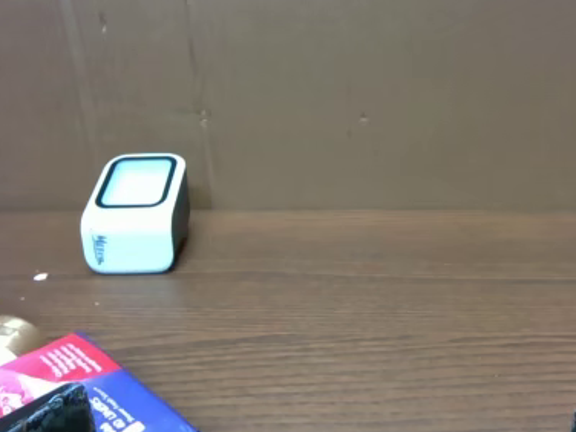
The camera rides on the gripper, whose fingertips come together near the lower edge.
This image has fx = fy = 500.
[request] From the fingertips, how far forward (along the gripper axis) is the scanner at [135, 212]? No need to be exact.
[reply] 38 centimeters.
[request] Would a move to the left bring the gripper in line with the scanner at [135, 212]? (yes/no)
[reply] Yes.
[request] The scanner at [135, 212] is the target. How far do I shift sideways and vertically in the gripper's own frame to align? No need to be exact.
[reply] 19 centimeters to the left / 12 centimeters down.
